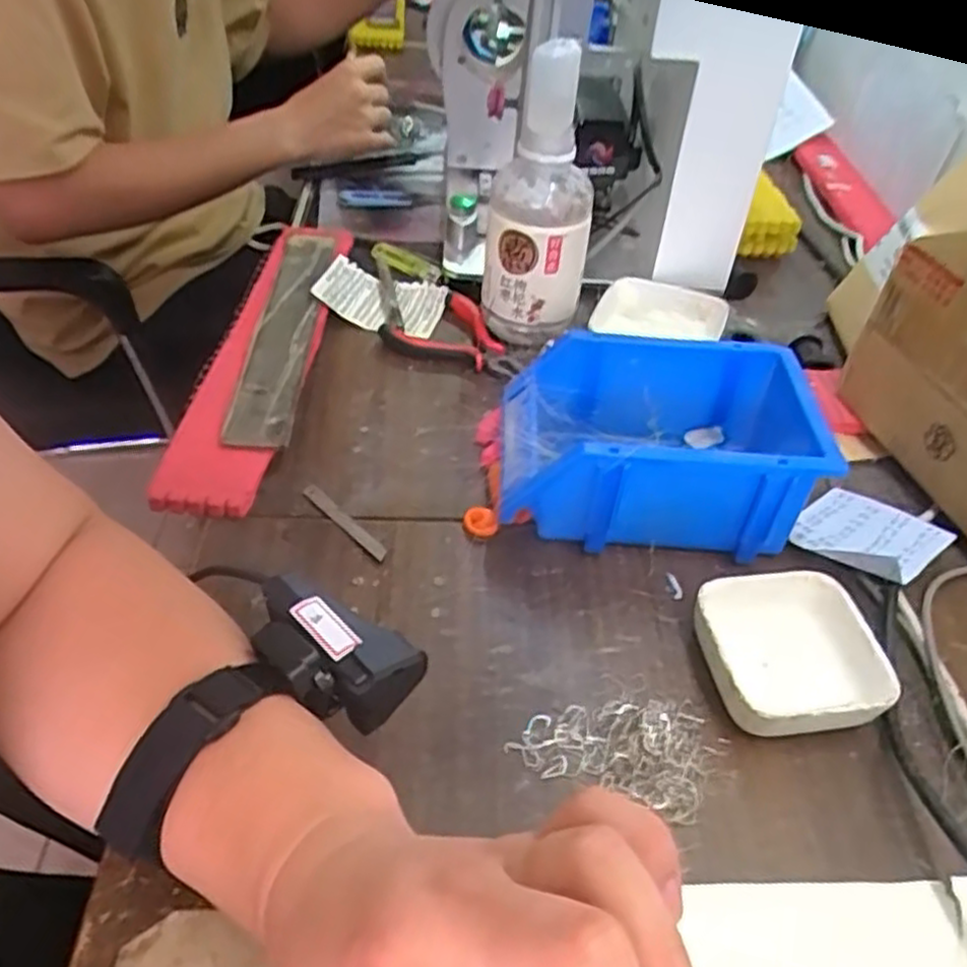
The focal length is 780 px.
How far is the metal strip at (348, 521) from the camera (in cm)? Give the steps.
Endpoints: (305, 487), (385, 558)
Physical span ≈ 6.4 cm
Span in the image = sqrt((385 - 305)^2 + (558 - 487)^2) = 107 px
Depth = focal length * physical span / span in the image = 780 * 6.4 / 107 = 46.7 cm
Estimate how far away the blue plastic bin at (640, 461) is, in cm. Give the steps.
Endpoints: (500, 444), (847, 464)
Physical span ≈ 21.4 cm
Span in the image = sqrt((847 - 500)^2 + (464 - 444)^2) = 348 px
Depth = focal length * physical span / span in the image = 780 * 21.4 / 348 = 48.0 cm
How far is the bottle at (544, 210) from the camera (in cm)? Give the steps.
Endpoints: (558, 37), (528, 346)
Physical span ≈ 22.5 cm
Span in the image = sqrt((558 - 528)^2 + (346 - 37)^2) = 310 px
Depth = focal length * physical span / span in the image = 780 * 22.5 / 310 = 56.6 cm
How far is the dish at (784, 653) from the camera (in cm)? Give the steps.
Endpoints: (703, 659), (889, 660)
Physical span ≈ 9.6 cm
Span in the image = sqrt((889 - 703)^2 + (660 - 659)^2) = 186 px
Depth = focal length * physical span / span in the image = 780 * 9.6 / 186 = 40.3 cm
